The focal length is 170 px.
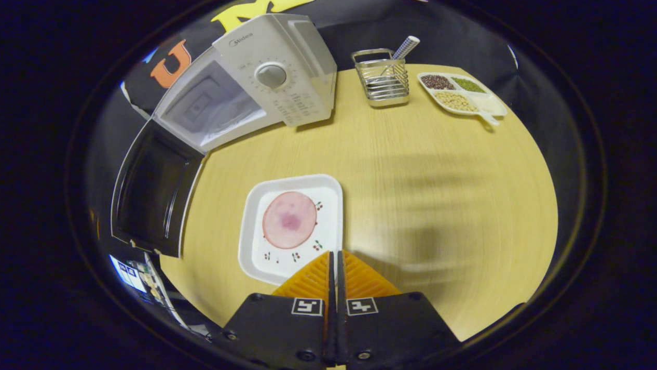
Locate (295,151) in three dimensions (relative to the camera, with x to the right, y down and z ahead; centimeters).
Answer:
(-5.6, -6.4, 26.9)

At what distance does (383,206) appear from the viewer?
0.18 m

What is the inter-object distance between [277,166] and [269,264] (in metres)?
0.18

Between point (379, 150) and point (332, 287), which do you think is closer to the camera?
point (332, 287)

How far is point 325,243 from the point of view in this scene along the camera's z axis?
175 millimetres

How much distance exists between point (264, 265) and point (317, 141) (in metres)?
0.23

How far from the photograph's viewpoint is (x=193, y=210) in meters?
0.33

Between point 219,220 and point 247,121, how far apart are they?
23.7 cm

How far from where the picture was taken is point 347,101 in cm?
28.3

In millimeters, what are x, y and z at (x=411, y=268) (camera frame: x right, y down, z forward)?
(84, 96, 133)

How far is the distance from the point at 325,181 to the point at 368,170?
5.5cm

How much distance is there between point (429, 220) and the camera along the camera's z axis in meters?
0.15

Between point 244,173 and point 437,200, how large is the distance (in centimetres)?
32.3

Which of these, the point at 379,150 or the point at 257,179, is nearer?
the point at 379,150

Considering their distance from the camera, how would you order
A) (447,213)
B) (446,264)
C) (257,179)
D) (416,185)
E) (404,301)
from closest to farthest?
(404,301)
(446,264)
(447,213)
(416,185)
(257,179)

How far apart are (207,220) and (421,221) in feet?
1.27

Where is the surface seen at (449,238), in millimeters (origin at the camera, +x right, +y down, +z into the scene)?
(125, 62, 130)

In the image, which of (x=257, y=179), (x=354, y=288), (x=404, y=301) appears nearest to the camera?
(x=404, y=301)

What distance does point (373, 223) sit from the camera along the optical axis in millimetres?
172

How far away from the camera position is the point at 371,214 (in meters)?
0.18

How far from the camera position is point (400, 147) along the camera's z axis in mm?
200

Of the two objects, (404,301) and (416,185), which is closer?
(404,301)

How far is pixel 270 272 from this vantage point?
181mm
